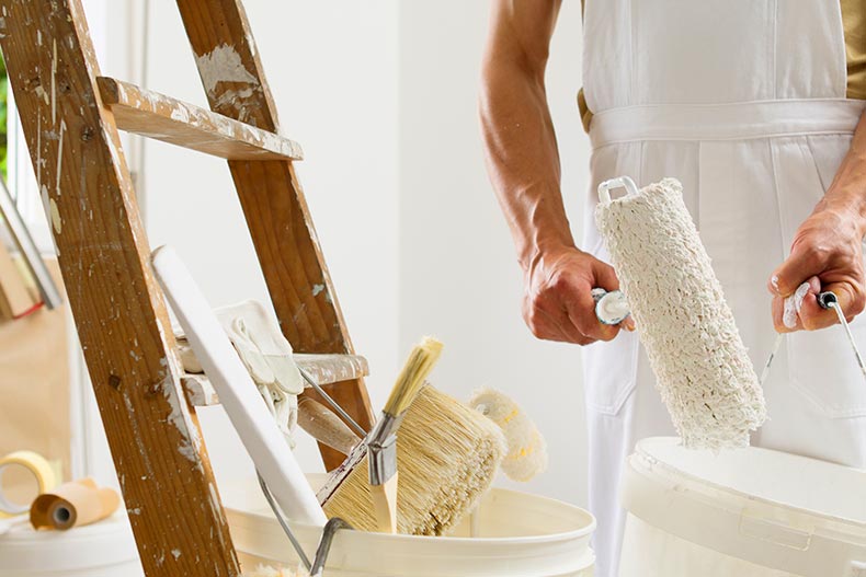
Question: I need the actual distance from the bucket rim @ 459,540 to the paint roller @ 679,314, not the on-screen one.
A: 0.16 m B: 0.32 m
Answer: B

Question: Which is the far one, the brown paper roll @ 73,505 or the second paintbrush @ 389,434?
A: the second paintbrush B: the brown paper roll
Answer: B

Question: What's the depth to the metal roller rod @ 284,523?
A: 0.57 m B: 0.84 m C: 1.81 m D: 1.23 m
Answer: D

Question: Calculate the distance from the metal roller rod @ 284,523 to the brown paper roll @ 73,505.
A: 0.54 m B: 0.34 m C: 1.33 m D: 0.85 m
Answer: B

Question: Depth to the bucket rim @ 459,540, please.
A: 1.94 m B: 1.24 m
Answer: B

Question: what is distance of the paint roller @ 679,314 to the camera
A: 2.83 m B: 1.40 m
Answer: B

